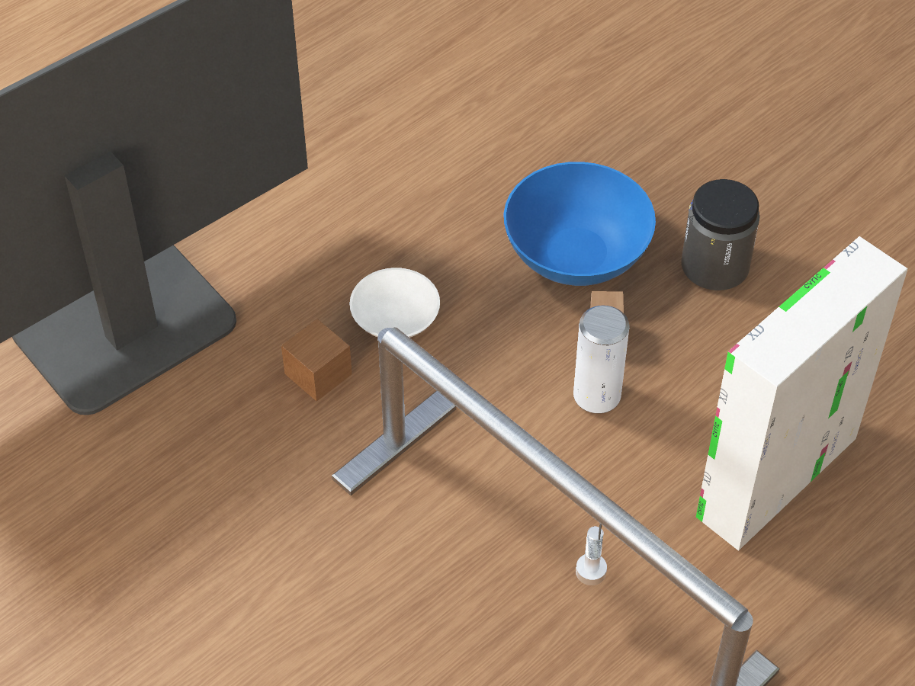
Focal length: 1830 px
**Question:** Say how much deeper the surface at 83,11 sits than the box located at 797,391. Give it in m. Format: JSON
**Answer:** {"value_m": 0.68}

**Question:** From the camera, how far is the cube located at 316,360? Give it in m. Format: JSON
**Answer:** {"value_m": 2.01}

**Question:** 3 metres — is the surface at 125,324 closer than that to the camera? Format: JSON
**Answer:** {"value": true}

